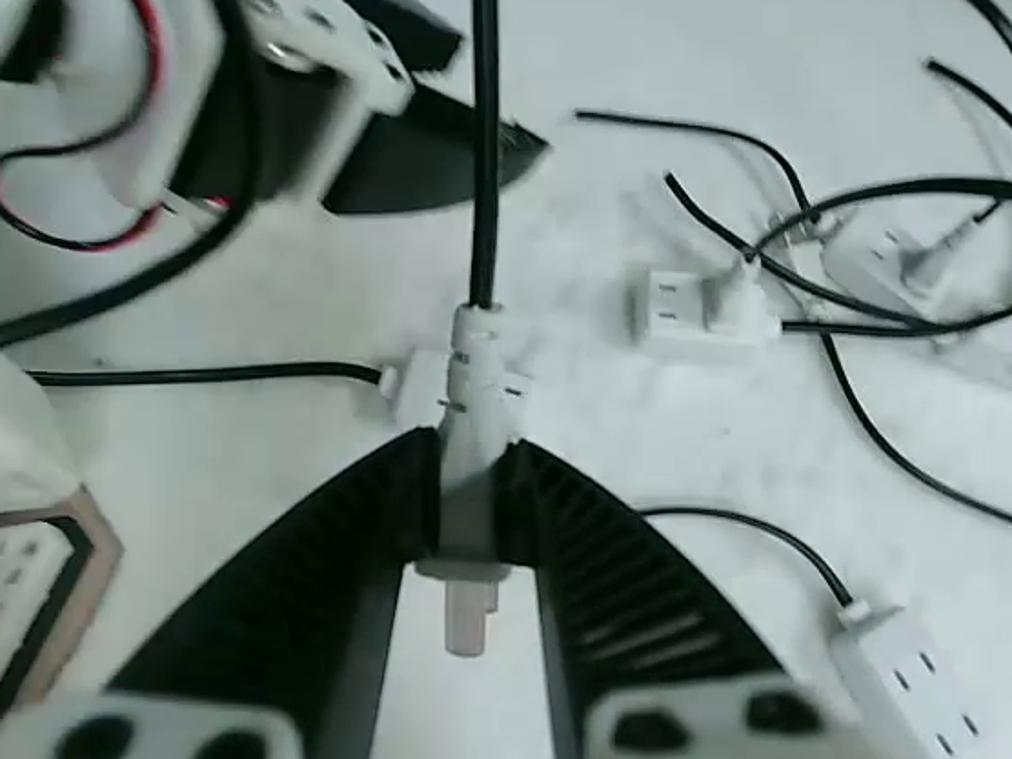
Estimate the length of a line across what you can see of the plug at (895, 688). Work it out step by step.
Real size ≈ 3.3 cm
Edge pixels: (860, 708), (944, 662)
Size in pixels = √((944 - 860)² + (708 - 662)²) = 96 px
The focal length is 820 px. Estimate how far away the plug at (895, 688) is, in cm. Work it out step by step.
Depth = focal length · real size / size in pixels = 820 · 3.3 / 96 = 28.2 cm
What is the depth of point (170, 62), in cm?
14.7
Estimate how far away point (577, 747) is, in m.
0.08
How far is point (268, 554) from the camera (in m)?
0.10
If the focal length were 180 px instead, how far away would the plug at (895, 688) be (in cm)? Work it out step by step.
Depth = focal length · real size / size in pixels = 180 · 3.3 / 96 = 6.2 cm
